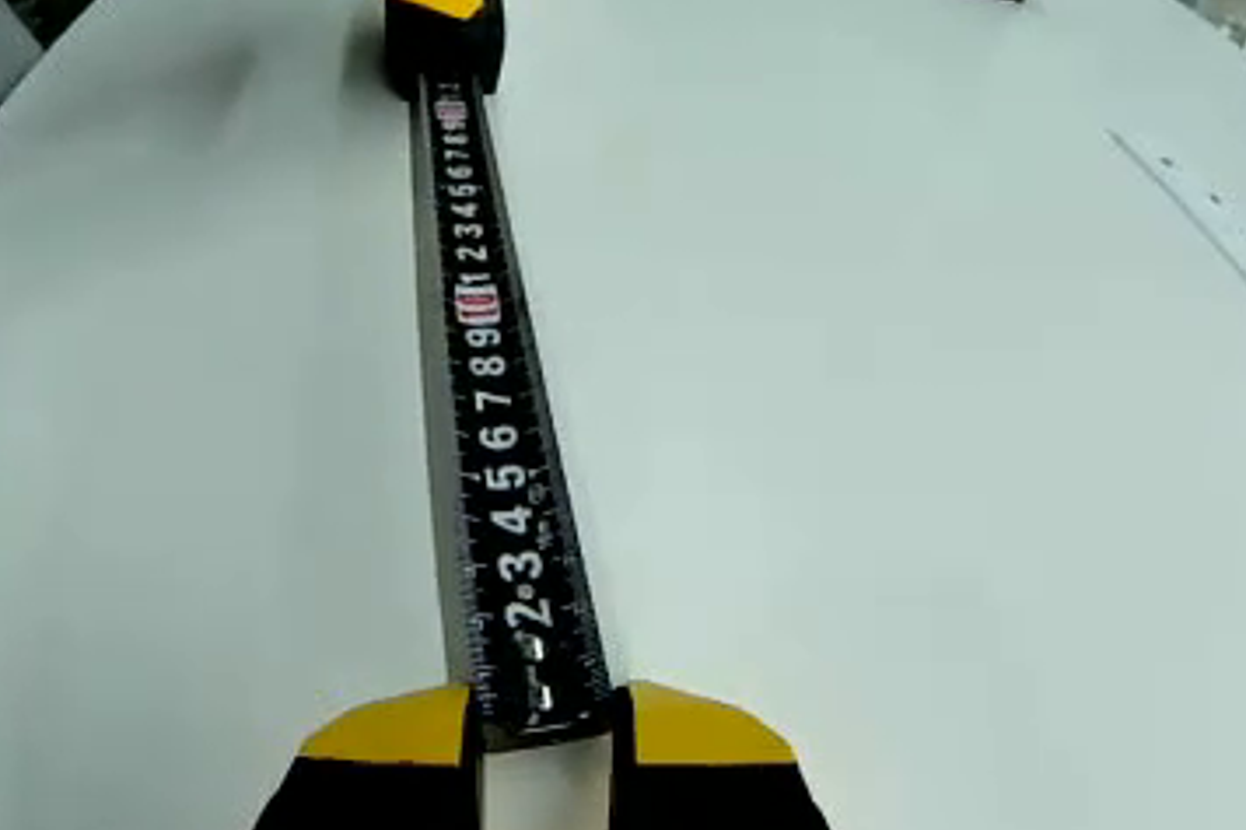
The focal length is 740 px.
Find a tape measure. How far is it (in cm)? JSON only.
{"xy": [533, 670], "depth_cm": 11.0}
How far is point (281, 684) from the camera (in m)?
0.12
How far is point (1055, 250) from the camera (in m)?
0.21
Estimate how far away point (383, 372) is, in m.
0.17
